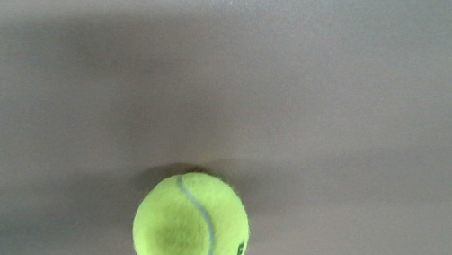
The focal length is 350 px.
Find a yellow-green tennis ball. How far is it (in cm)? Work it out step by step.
Location: (190, 222)
Edge pixels: (136, 249), (245, 213)
Span in the image = sqrt((245 - 136)**2 + (249 - 213)**2) = 115 px
True span ~ 6.4 cm
Distance = focal length * true span / span in the image = 350 * 6.4 / 115 = 19.5 cm
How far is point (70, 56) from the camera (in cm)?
19.2
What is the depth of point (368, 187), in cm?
22.8
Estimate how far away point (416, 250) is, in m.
0.250
